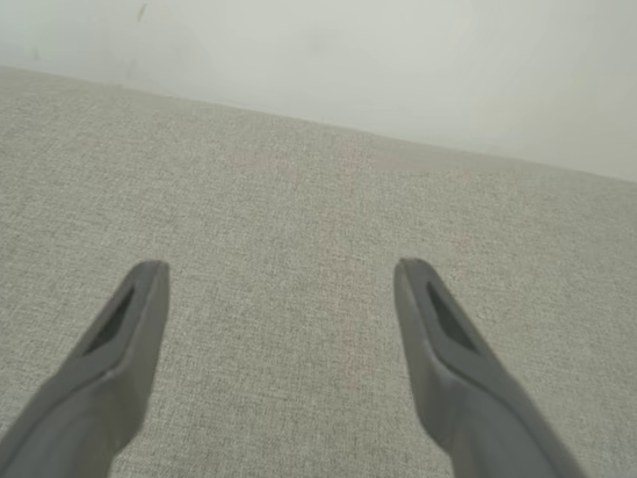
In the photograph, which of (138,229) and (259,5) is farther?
(259,5)

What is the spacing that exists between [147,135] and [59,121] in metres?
0.058

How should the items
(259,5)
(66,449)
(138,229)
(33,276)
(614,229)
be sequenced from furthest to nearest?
(259,5), (614,229), (138,229), (33,276), (66,449)

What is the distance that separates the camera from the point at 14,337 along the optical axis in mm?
233

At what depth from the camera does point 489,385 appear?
7.8 centimetres

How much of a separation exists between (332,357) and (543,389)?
100 millimetres

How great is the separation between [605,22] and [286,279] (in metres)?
0.423

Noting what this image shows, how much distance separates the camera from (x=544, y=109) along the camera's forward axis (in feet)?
1.891

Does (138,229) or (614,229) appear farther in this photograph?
(614,229)

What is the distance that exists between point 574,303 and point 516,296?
0.035 metres

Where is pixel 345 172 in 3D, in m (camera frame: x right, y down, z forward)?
(0.017, -0.044, 0.375)

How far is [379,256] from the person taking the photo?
31.3cm

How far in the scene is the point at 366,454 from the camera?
228mm

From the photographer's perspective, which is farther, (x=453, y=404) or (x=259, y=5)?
(x=259, y=5)

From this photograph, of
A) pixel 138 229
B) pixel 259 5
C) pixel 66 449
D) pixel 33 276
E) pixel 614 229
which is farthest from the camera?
pixel 259 5

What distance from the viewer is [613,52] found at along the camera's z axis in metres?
0.535

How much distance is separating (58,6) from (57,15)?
0.010 meters

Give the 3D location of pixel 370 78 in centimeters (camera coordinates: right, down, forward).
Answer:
(5.2, -16.2, 56.8)

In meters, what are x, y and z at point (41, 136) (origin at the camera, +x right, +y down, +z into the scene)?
(-0.173, -0.064, 0.343)

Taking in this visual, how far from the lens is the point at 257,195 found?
1.095 feet

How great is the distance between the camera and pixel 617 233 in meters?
0.386

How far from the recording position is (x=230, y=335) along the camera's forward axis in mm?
254

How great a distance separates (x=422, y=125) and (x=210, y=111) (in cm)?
25.9
